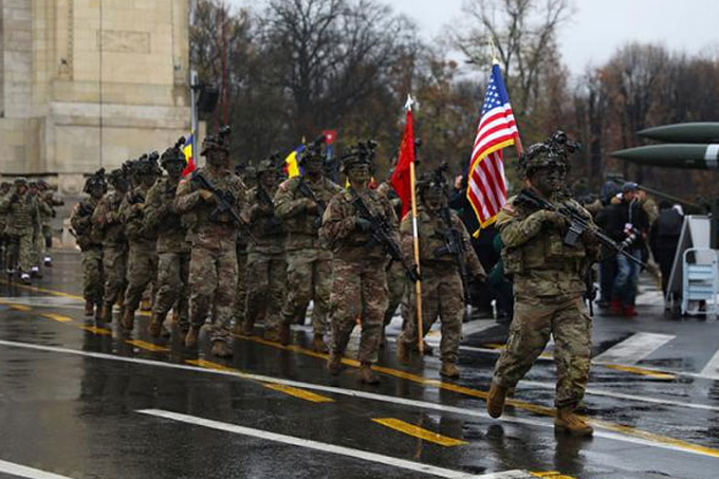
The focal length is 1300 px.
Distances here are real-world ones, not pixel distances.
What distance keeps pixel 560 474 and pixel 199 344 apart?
24.4ft

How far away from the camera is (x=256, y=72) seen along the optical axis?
66.2 meters

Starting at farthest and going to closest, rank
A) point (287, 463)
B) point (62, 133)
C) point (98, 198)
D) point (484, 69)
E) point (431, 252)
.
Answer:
1. point (484, 69)
2. point (62, 133)
3. point (98, 198)
4. point (431, 252)
5. point (287, 463)

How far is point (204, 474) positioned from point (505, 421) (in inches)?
113

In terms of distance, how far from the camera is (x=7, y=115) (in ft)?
131

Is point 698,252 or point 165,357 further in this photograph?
point 698,252

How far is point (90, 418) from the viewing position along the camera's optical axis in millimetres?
9494

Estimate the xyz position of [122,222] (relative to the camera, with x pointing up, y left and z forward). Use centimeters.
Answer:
(21, 298, 1635)

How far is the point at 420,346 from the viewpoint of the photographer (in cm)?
1319

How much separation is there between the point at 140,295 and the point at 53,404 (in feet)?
18.7

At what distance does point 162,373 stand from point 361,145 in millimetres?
2790

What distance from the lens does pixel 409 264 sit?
12.3m

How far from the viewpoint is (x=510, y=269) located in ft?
31.0

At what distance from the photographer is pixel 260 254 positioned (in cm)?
1517

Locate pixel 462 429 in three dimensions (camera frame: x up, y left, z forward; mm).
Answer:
(-1357, -735, 9294)

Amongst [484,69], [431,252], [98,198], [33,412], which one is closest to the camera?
[33,412]

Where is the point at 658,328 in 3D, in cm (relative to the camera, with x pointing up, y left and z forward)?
(-120, -404, 1762)

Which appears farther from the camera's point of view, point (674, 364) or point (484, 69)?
point (484, 69)

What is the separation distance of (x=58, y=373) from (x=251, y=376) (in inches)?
68.7

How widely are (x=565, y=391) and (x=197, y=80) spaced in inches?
1278

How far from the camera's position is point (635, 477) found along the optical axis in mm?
7675

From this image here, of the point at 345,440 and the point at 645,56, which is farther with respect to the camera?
the point at 645,56

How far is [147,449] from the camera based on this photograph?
27.3 ft
